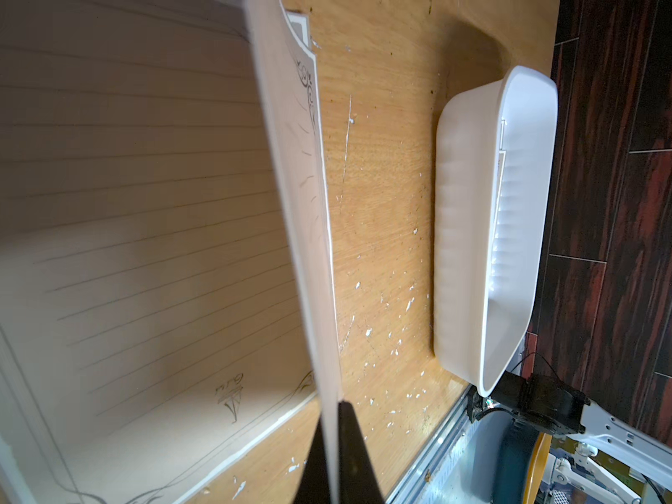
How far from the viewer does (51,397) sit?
0.117 metres

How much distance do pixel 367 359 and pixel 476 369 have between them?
0.457 ft

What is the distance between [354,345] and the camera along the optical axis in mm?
266

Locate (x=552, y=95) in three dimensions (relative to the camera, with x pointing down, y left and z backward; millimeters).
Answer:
(-185, -271, -361)

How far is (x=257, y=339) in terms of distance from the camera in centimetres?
18.7

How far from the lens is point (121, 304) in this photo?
13.1cm

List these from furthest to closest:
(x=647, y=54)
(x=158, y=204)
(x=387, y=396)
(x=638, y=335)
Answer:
1. (x=638, y=335)
2. (x=647, y=54)
3. (x=387, y=396)
4. (x=158, y=204)

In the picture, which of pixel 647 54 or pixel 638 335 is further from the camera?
pixel 638 335

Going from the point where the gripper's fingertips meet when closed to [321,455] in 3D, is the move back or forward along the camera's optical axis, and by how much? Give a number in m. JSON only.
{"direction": "back", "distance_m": 0.021}

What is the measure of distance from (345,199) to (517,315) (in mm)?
421

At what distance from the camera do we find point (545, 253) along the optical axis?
72.5cm

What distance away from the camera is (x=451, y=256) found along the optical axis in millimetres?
325

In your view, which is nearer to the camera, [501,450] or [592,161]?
[592,161]

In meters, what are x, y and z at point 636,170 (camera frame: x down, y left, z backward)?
(-0.157, -0.612, -0.586)

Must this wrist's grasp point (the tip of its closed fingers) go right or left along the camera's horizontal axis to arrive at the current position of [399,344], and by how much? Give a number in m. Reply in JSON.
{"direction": "right", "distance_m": 0.075}

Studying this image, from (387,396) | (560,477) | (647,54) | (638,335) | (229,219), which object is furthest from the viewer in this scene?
(560,477)

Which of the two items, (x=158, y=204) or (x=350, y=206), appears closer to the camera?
(x=158, y=204)

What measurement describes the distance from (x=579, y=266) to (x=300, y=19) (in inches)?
31.74

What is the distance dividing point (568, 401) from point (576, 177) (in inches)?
17.99

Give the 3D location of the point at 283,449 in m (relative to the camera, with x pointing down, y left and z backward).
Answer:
(0.145, 0.041, -0.219)

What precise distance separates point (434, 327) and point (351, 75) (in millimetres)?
297

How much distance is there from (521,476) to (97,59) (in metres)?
1.017

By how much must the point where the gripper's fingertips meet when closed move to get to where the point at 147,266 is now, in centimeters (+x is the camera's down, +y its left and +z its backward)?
(-4.5, 9.1, -4.2)

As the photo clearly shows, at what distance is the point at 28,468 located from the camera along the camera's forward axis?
11.5 cm

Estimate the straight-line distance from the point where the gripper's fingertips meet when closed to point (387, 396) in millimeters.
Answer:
259

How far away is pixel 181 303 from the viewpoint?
15.0 cm

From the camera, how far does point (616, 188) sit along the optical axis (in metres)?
0.612
